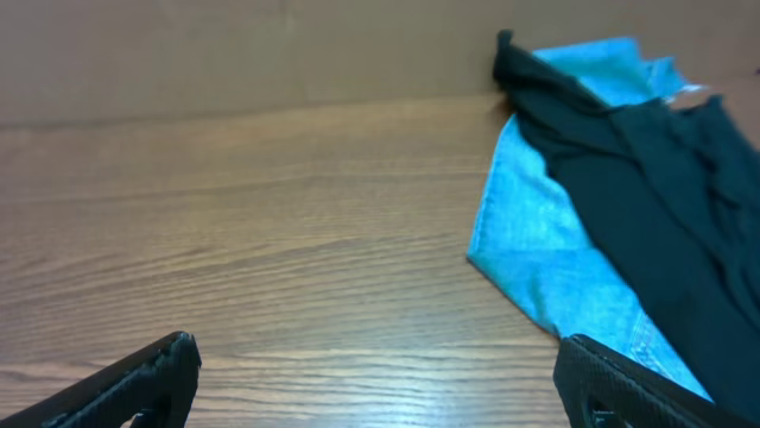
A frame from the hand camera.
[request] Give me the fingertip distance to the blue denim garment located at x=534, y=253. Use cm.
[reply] ~31.5 cm
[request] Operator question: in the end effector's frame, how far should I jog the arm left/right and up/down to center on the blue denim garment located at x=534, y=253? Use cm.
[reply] right by 15.1 cm, then down by 11.9 cm
